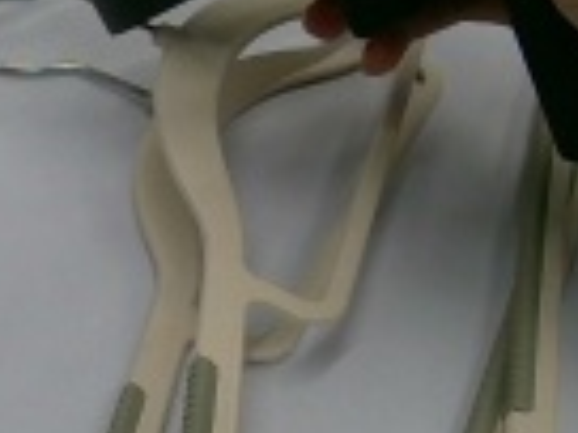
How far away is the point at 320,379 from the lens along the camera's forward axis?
0.745 ft

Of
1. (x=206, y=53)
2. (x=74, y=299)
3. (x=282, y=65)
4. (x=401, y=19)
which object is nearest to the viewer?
(x=74, y=299)

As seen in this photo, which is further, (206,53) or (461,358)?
(206,53)

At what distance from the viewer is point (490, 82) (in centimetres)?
34.1

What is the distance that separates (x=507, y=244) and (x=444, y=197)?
0.076ft

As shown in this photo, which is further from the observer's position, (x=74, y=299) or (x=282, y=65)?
(x=282, y=65)

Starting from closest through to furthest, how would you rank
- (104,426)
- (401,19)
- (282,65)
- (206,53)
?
(104,426) < (401,19) < (206,53) < (282,65)

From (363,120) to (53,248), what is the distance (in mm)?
117

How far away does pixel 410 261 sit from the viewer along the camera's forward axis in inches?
10.46

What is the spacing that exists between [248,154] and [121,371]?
0.304ft

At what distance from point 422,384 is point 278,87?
0.391 feet

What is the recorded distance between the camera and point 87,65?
29.8 cm

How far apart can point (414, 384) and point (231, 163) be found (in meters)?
0.087

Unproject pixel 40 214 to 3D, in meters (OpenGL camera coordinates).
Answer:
(-0.068, 0.001, -0.246)

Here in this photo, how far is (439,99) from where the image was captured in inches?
12.86

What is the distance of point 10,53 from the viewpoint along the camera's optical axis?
0.295m

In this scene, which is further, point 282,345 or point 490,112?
point 490,112

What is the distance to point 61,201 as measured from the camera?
0.251 metres

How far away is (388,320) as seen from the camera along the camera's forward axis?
9.74 inches

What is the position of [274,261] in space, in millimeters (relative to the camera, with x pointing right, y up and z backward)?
(-5, -12, -253)

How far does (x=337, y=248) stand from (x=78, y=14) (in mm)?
131

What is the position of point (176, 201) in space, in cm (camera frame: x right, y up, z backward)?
(-3.1, 0.4, -25.4)

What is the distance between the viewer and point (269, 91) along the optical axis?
30.8 centimetres
